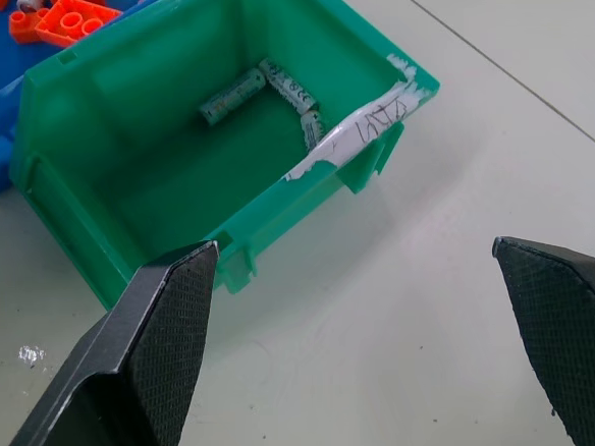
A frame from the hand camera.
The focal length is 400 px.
how far away is the spot at pixel [538, 125] from the camera in this shot
[A] 26.7 centimetres [B] 44.6 centimetres [C] 74.6 centimetres [D] 15.9 centimetres

A

how far away is the spot at pixel [541, 81] from the camera in this shot
[A] 14.8 centimetres [B] 28.1 centimetres

B

how far away is the spot at pixel [538, 85] from the camera in this shot
[A] 47.8 centimetres [B] 28.0 centimetres

B

